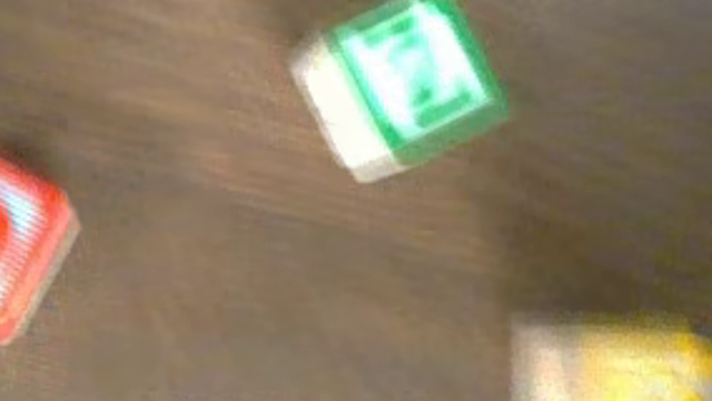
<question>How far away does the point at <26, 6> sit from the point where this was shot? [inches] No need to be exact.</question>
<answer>Somewhere near 7 inches.</answer>
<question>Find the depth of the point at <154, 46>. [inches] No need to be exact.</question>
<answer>I'd estimate 8 inches.</answer>
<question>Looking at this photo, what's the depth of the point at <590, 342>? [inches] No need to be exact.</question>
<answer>Its depth is about 8 inches.</answer>
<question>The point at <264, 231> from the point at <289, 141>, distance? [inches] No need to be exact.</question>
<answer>Around 1 inch.</answer>
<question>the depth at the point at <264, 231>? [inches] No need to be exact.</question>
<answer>8 inches or so.</answer>
